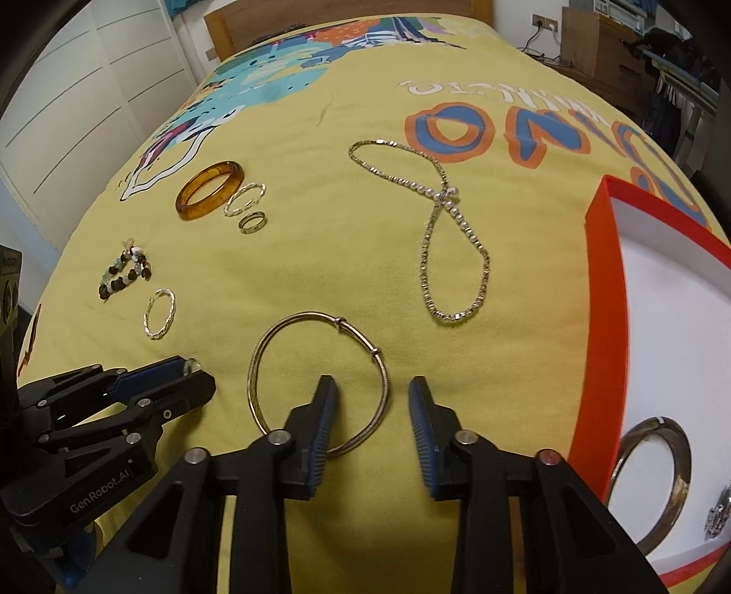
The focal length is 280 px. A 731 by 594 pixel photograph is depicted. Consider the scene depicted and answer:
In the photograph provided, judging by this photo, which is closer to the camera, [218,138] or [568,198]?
[568,198]

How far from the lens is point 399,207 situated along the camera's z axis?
161 millimetres

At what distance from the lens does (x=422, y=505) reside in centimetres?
9.1

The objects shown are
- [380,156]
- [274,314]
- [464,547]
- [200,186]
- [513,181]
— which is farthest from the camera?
[200,186]

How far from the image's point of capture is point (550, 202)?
15.0 centimetres

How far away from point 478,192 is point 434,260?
6.6 cm

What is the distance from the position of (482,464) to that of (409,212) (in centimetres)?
13.7

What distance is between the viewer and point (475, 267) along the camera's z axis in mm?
135

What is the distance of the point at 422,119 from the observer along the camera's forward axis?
0.215 m

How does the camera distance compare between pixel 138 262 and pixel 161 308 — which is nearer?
pixel 161 308

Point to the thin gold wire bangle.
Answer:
[318,380]

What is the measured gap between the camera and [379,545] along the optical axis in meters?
0.085

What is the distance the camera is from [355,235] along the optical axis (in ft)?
0.507

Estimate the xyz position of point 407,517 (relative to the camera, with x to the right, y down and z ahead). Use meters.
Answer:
(0.014, 0.081, 0.089)

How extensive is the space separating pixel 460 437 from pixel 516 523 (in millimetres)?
58

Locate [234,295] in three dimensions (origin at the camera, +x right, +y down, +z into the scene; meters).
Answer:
(-0.081, -0.010, 0.151)

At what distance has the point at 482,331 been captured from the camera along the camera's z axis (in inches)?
4.69

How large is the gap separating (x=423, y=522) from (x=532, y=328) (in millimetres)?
97
